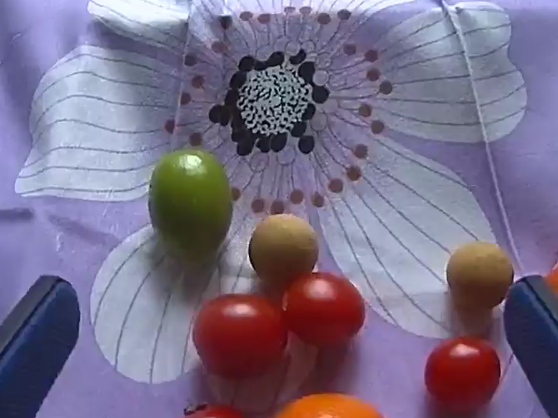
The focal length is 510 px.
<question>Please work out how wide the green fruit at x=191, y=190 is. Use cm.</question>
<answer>Approximately 3.2cm</answer>
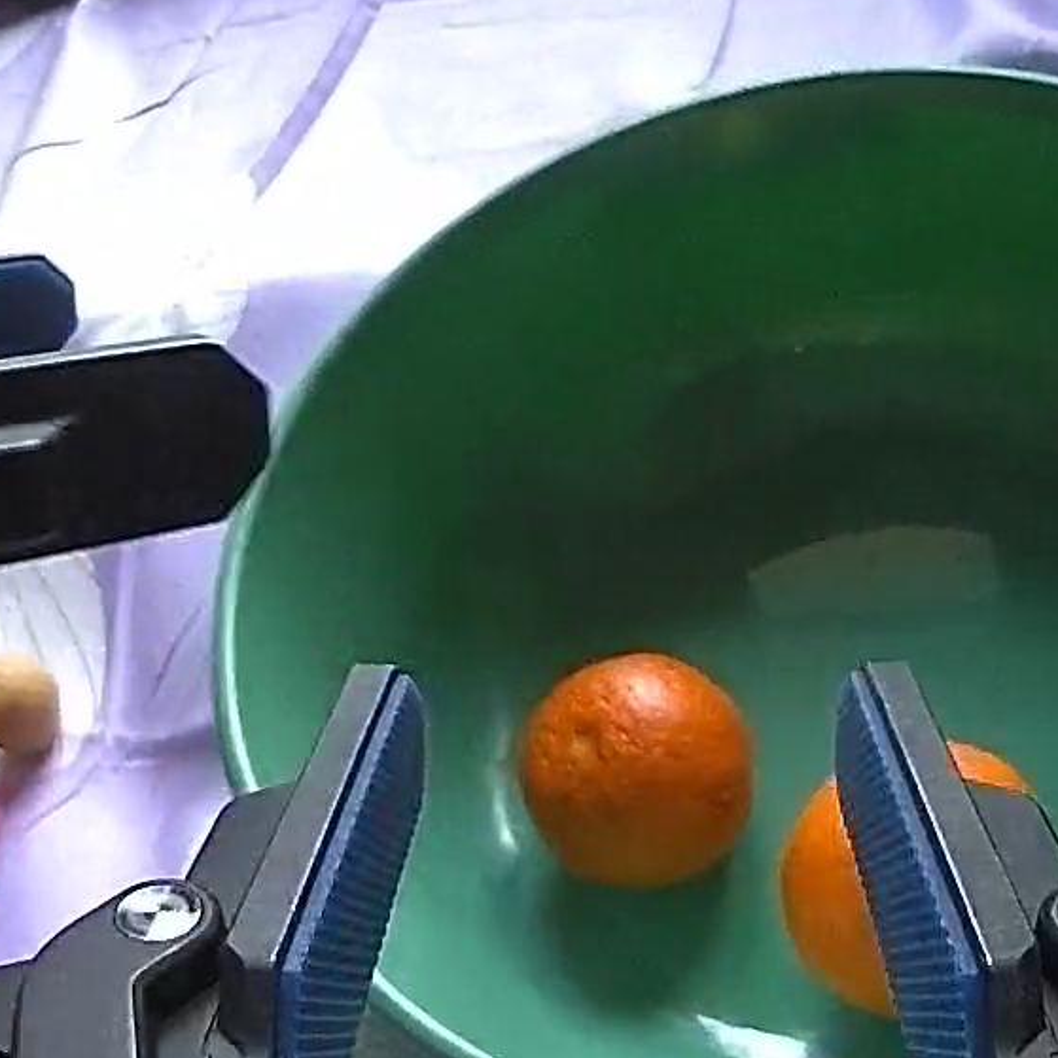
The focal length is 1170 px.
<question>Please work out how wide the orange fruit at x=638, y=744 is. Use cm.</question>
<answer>Approximately 4.1cm</answer>
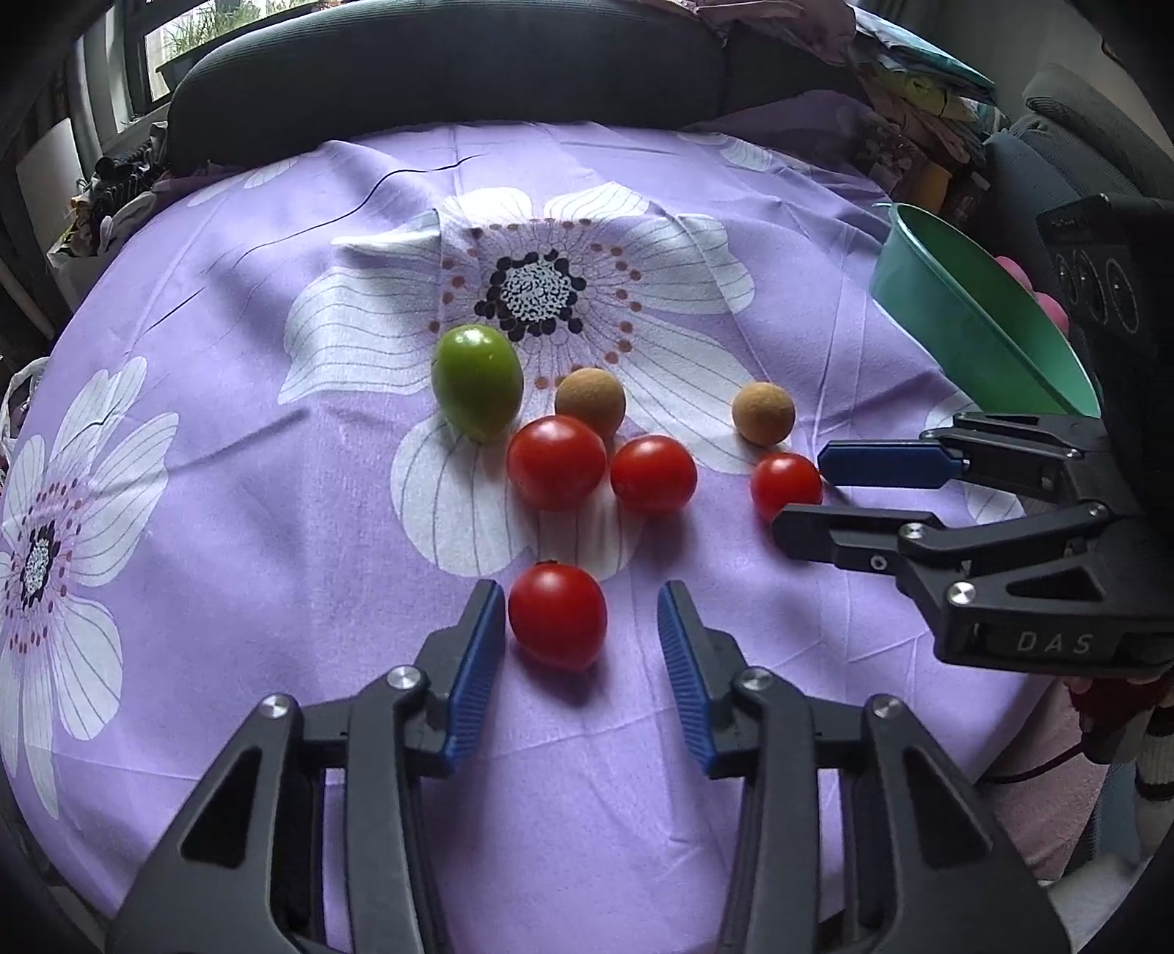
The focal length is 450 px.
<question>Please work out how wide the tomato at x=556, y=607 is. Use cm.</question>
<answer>Approximately 2.6cm</answer>
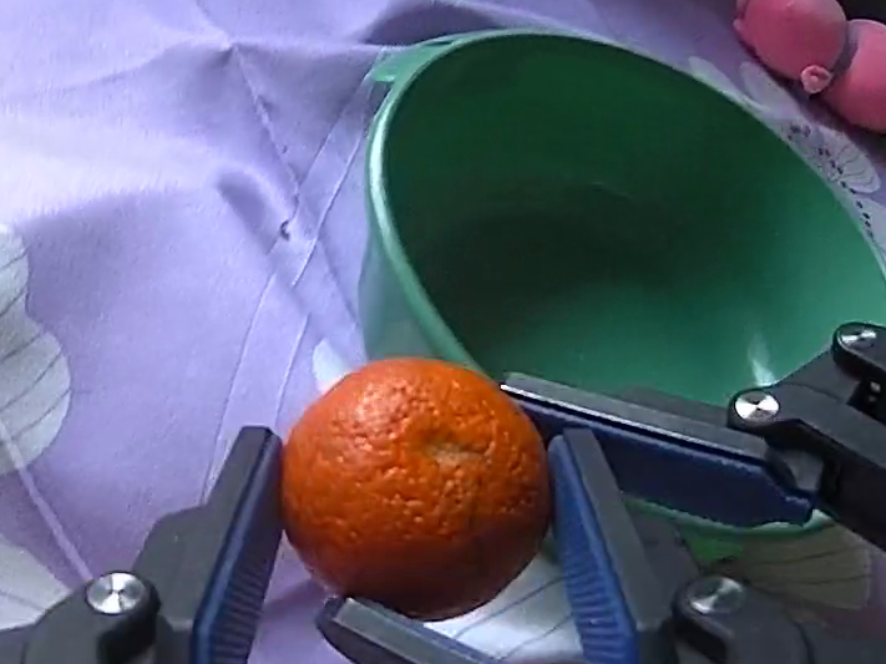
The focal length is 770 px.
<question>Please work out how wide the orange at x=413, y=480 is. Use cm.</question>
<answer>Approximately 4.0cm</answer>
